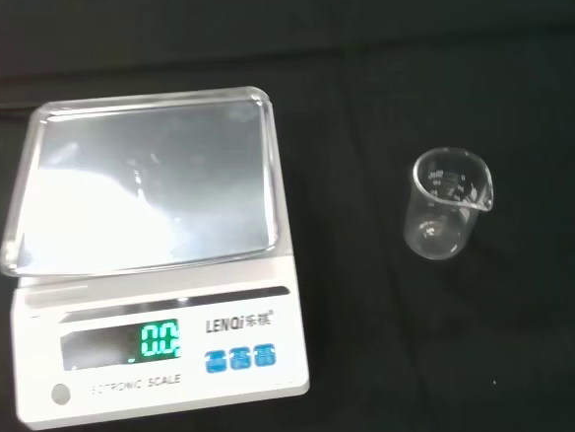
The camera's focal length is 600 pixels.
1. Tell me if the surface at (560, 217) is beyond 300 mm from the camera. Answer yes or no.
Yes
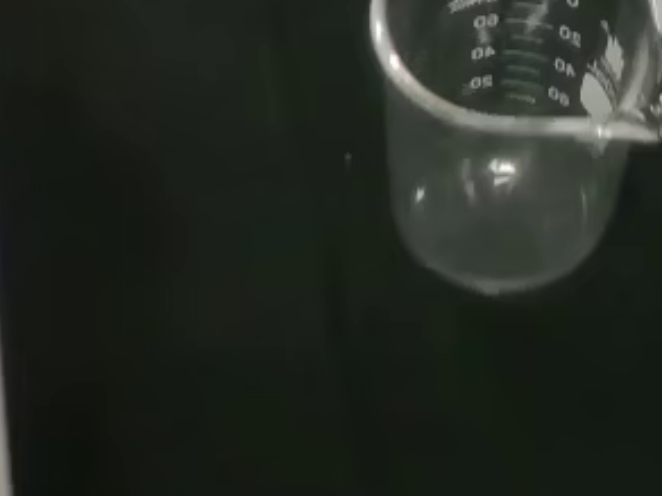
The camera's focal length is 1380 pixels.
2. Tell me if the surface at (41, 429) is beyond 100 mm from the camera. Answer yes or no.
Yes
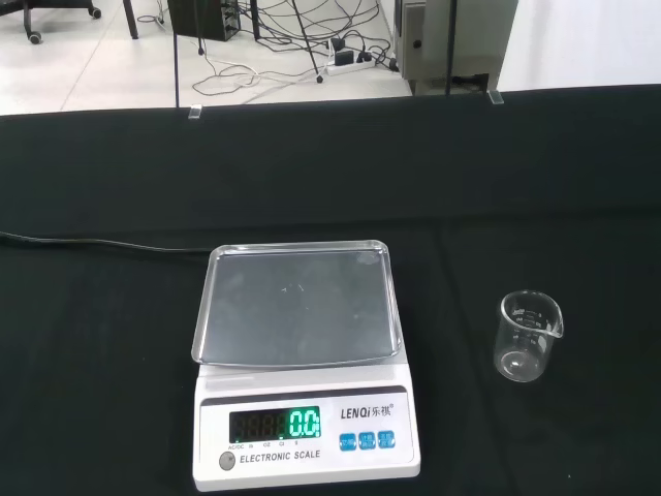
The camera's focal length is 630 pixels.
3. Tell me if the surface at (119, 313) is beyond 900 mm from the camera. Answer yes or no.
No
